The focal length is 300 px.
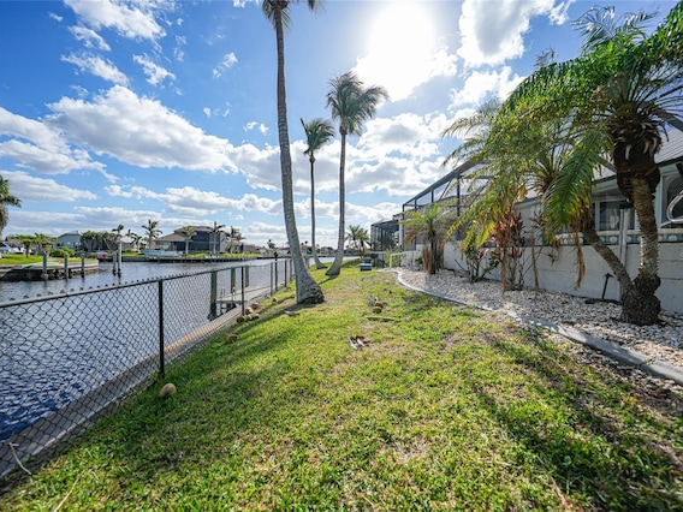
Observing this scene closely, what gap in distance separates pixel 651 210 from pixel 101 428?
23.8 feet

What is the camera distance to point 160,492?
1896 mm

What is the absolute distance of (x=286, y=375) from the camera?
3489mm

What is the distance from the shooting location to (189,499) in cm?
183

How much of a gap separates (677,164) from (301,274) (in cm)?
833

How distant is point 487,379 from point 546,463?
3.75 ft

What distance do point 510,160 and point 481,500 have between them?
533 centimetres

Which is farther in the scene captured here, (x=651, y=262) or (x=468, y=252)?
(x=468, y=252)

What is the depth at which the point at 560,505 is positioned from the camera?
1697 mm

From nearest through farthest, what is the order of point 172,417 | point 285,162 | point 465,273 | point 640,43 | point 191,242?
point 172,417
point 640,43
point 285,162
point 465,273
point 191,242

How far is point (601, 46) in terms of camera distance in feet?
14.3

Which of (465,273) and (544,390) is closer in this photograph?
(544,390)

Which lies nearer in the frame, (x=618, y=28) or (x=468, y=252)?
(x=618, y=28)

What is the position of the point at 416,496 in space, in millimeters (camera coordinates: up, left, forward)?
(-1470, -456, 1808)

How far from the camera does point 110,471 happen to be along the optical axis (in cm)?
209

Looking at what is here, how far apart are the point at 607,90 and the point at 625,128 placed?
613 millimetres

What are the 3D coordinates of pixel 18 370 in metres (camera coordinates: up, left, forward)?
(-1.81, 5.10, 4.60)

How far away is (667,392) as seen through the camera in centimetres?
270

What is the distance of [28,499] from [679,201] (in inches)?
502

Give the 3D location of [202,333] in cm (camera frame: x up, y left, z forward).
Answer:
(-154, 276, 583)

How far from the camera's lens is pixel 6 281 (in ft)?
64.0

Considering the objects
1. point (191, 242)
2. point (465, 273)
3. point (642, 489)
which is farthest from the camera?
point (191, 242)

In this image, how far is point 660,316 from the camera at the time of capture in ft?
15.9
